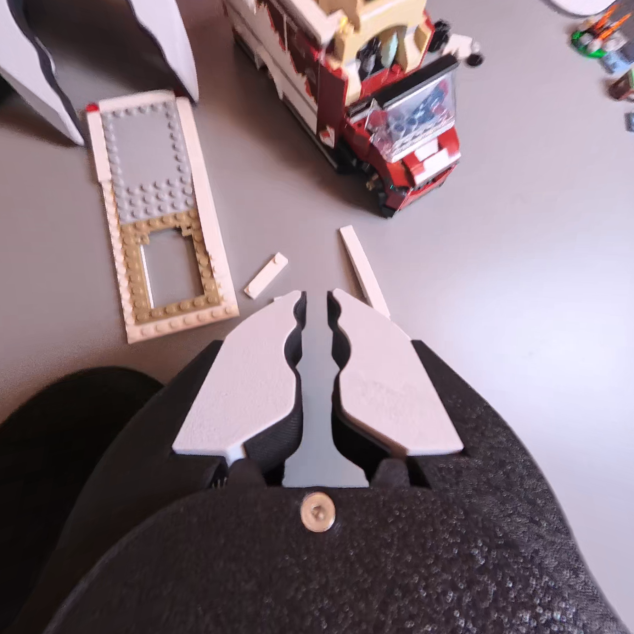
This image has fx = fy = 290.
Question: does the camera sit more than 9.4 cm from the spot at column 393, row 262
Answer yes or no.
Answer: yes

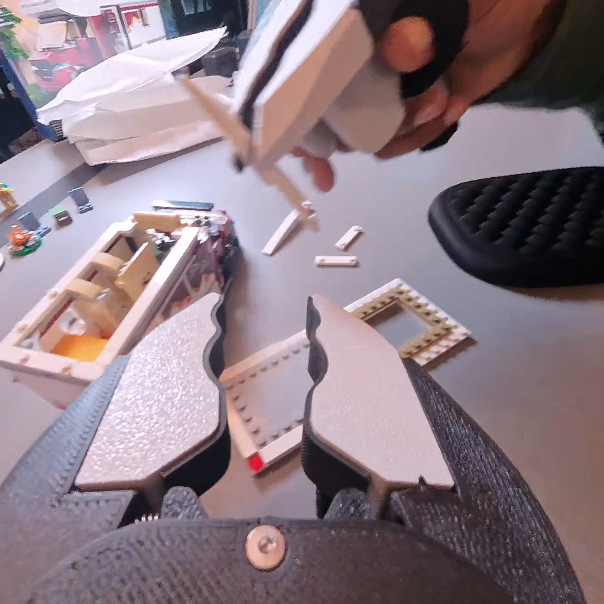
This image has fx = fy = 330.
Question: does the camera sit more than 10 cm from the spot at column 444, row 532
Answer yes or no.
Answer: no

